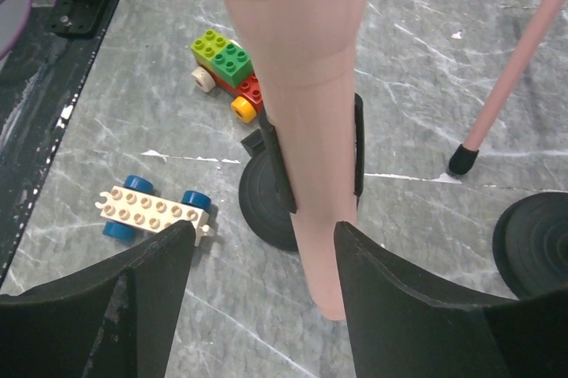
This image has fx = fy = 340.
How far are the tips of the gripper jaws from the red-green-lime toy-brick car? -> roughly 24.0cm
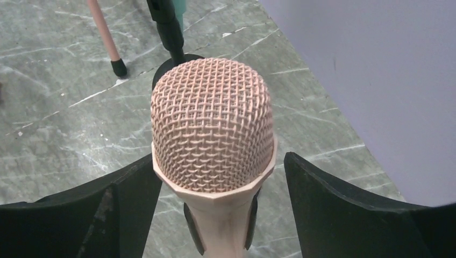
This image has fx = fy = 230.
How far are the tips of the gripper jaws from the salmon pink microphone? -> roughly 7.7cm
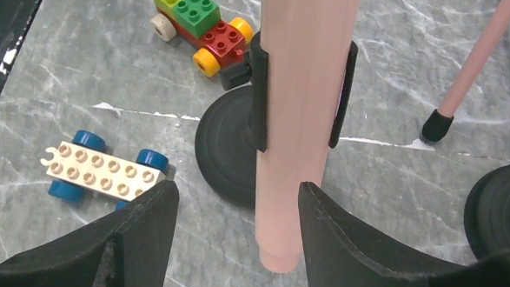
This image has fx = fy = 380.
How far are the tips of the gripper jaws from the red-green-lime toy-brick car? -> roughly 24.6cm
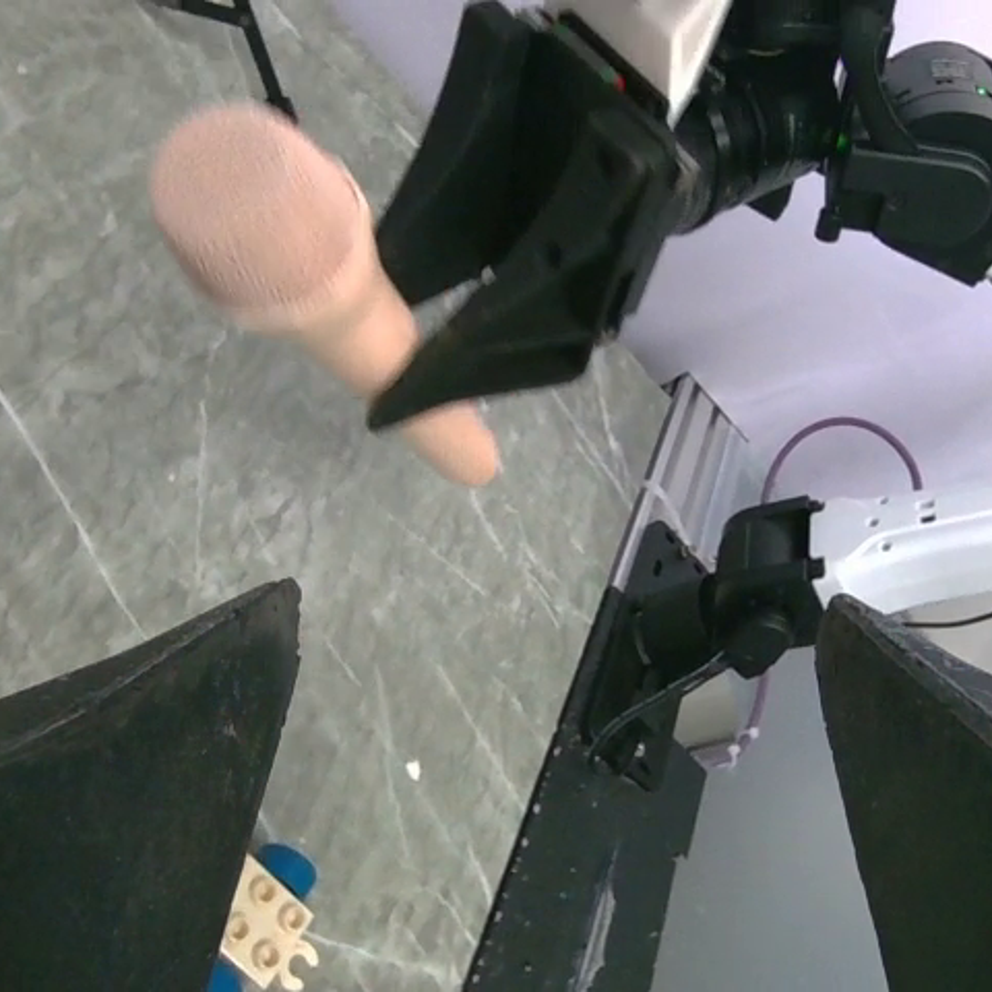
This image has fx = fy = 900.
How far are the tips of the gripper jaws from the tan-yellow microphone? -> roughly 12.8cm
